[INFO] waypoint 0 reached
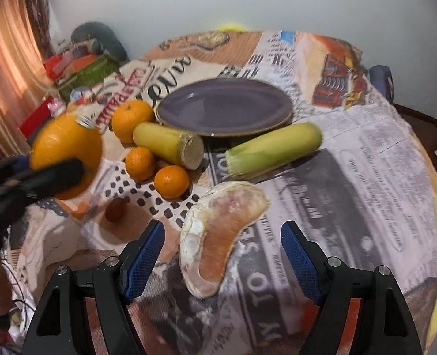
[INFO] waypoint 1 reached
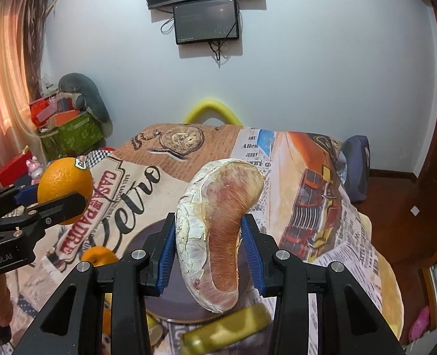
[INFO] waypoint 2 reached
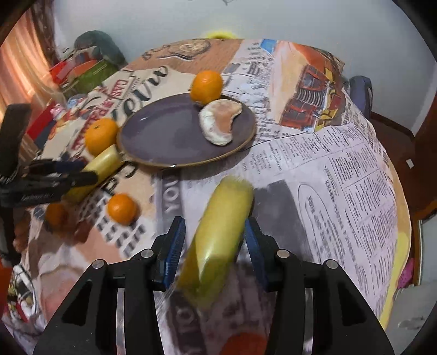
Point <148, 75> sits 0.353m from the camera.
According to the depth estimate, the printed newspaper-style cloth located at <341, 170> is 0.162m from the camera.
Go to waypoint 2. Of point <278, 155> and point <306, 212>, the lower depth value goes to point <306, 212>.
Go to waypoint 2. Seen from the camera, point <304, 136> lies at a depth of 0.197m.
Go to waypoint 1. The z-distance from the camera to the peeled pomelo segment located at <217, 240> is 0.104m.
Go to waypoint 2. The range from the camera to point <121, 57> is 1.033m.
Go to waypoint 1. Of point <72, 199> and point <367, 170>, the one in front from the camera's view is point <72, 199>.
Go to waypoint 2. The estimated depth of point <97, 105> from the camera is 0.308m.
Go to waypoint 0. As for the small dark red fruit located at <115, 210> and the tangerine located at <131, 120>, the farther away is the tangerine.
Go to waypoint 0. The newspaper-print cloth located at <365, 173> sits 0.163m from the camera.
